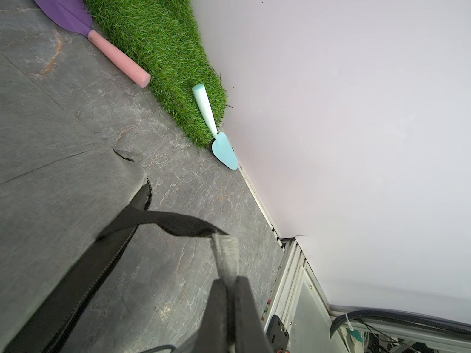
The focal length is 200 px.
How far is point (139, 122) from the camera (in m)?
0.351
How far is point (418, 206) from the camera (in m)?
0.432
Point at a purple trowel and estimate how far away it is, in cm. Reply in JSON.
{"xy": [68, 12], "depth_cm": 30.1}
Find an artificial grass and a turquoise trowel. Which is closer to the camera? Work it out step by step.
Artificial grass: pixel (150, 27), depth: about 36.2 cm
Turquoise trowel: pixel (221, 148), depth: about 47.1 cm
Comparison: 36.2 < 47.1
Answer: artificial grass
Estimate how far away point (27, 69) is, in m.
0.256
